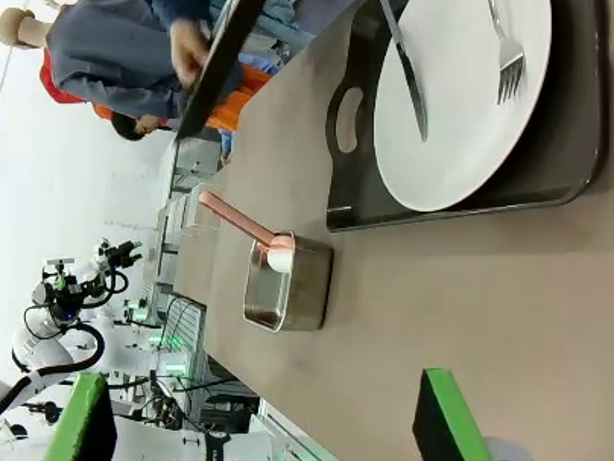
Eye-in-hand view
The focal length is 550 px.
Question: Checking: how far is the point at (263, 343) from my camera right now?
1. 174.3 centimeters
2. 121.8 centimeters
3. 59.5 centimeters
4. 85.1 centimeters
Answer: 4

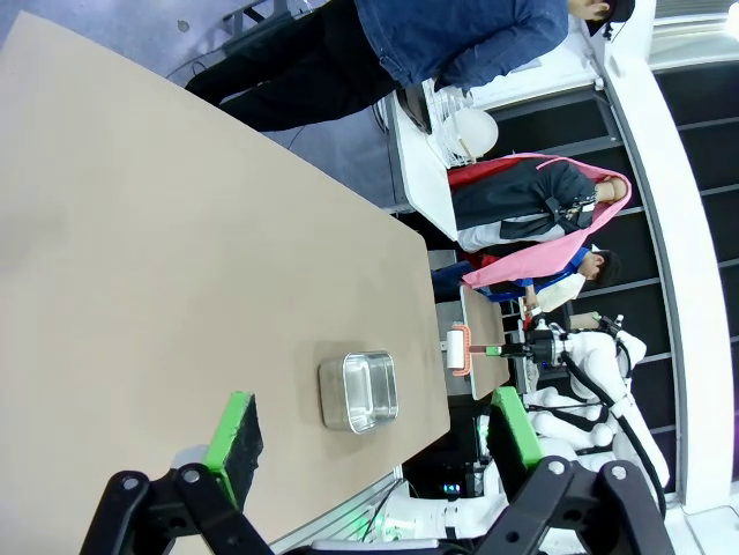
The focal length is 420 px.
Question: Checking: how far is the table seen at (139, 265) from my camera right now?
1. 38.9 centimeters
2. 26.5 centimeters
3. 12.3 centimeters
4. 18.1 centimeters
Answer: 1

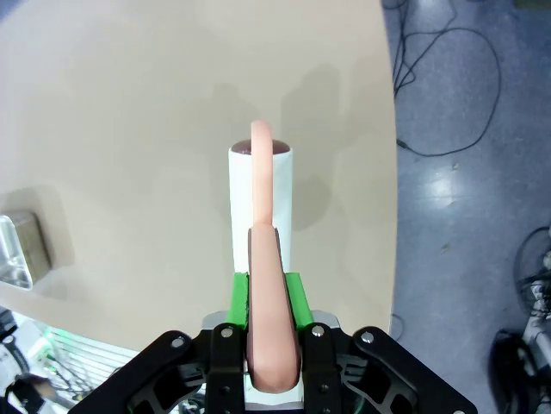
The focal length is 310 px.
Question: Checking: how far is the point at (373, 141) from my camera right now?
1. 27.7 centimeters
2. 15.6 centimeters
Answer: 1

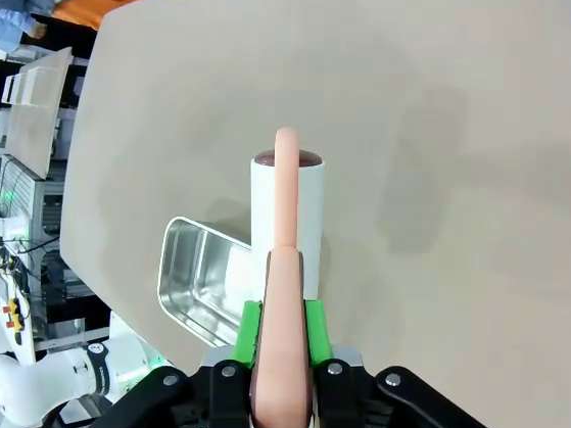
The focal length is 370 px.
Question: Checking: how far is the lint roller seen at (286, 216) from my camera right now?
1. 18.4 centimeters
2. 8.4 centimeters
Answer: 1

